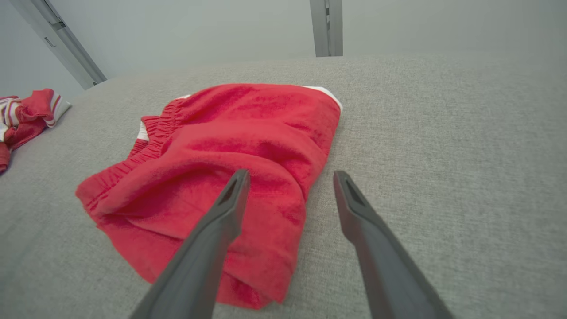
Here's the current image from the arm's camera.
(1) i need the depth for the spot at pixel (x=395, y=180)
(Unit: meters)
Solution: The depth is 0.142 m.
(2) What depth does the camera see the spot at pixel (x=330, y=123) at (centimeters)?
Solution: Around 16.5 cm.
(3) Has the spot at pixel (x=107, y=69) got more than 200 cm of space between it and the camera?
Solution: nope
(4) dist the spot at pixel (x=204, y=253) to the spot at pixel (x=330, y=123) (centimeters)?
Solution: approx 12.8 cm
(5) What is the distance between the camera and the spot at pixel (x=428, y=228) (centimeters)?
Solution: Maybe 11.8 cm.
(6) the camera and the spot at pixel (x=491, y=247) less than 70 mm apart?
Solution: nope
